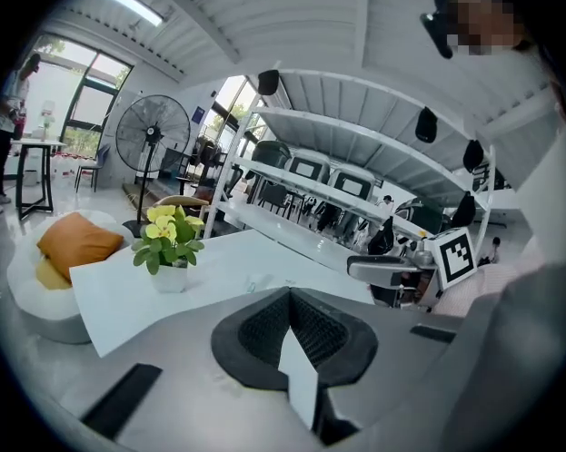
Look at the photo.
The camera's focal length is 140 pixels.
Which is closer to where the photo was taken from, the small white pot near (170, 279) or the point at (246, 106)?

the small white pot near (170, 279)

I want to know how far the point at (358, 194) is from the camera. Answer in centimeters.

roughly 82 cm

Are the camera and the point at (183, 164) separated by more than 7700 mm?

no

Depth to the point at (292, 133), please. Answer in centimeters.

roughly 111 cm

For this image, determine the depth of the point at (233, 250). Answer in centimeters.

roughly 46 cm

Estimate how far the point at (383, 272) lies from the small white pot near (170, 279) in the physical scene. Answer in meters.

roughly 0.34 m

